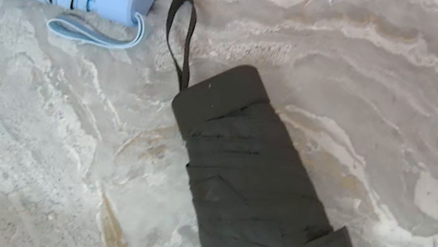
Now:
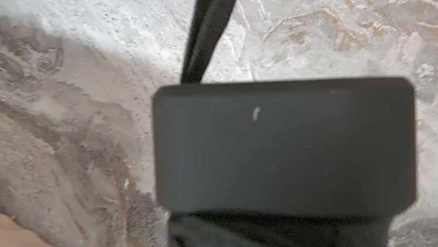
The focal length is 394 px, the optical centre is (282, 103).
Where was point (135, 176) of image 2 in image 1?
out of view
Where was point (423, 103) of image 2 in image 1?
hidden
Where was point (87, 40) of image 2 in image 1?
out of view
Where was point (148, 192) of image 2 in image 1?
out of view
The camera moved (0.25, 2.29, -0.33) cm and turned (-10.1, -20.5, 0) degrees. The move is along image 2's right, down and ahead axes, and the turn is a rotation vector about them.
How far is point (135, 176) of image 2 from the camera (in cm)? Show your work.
Same point in image 1: out of view, so can't triangulate
Estimated depth ≈ 28.0 cm
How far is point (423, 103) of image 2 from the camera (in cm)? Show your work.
Same point in image 1: hidden, so can't triangulate
Estimated depth ≈ 22.4 cm
